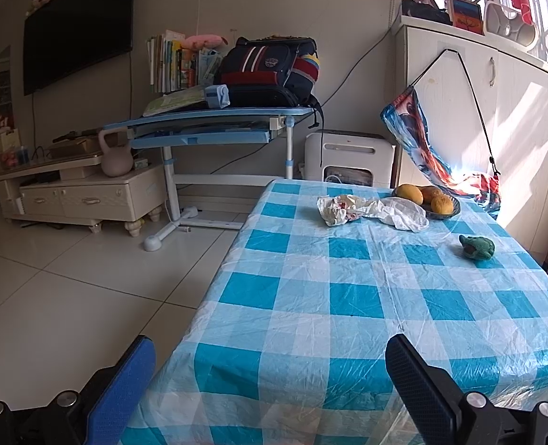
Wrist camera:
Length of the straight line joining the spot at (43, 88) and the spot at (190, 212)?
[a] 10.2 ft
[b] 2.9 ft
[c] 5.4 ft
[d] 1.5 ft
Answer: c
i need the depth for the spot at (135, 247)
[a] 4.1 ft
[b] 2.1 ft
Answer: a
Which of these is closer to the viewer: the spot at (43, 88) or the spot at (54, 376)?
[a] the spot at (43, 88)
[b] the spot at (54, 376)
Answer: b
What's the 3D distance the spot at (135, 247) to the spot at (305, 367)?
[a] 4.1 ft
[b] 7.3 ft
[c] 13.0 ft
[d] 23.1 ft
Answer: a
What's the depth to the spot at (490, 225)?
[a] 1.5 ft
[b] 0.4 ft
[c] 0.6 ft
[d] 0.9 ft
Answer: a
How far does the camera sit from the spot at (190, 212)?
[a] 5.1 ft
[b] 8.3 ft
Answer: a
